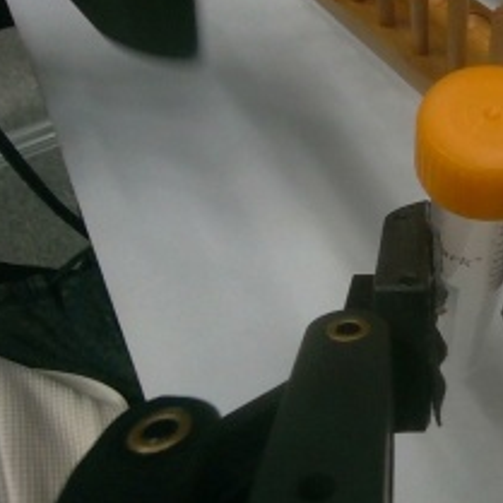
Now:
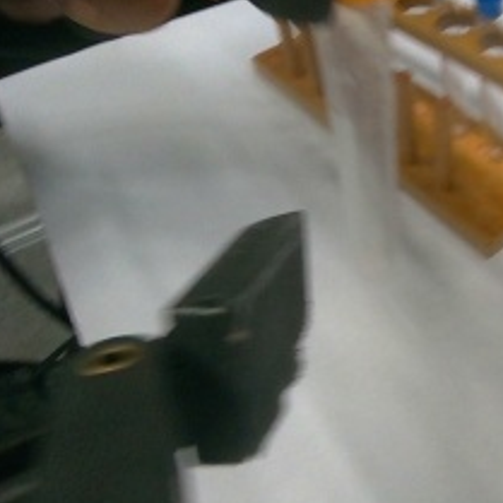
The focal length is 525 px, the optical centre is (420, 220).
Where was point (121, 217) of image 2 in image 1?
[138, 124]
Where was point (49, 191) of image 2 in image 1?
[61, 91]
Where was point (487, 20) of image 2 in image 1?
out of view
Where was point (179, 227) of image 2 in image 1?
[200, 138]
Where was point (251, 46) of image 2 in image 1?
out of view
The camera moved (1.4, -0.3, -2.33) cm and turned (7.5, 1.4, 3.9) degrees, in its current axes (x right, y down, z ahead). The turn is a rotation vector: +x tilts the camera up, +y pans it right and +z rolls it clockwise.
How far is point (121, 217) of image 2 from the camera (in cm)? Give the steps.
Match in image 1: (138, 124)
Lens distortion: small
Without the rotation = (138, 124) rotated by (-7.5, -1.4, -3.9) degrees = (121, 213)
Shift in y = 213 - 217 = -4 px, too small to triangulate
Depth ~ 30.6 cm
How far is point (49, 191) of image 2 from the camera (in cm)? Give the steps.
Match in image 1: (61, 91)
Lens distortion: small
Without the rotation = (61, 91) rotated by (-7.5, -1.4, -3.9) degrees = (44, 185)
Shift in y = 185 - 191 = -6 px, too small to triangulate
Depth ~ 32.5 cm
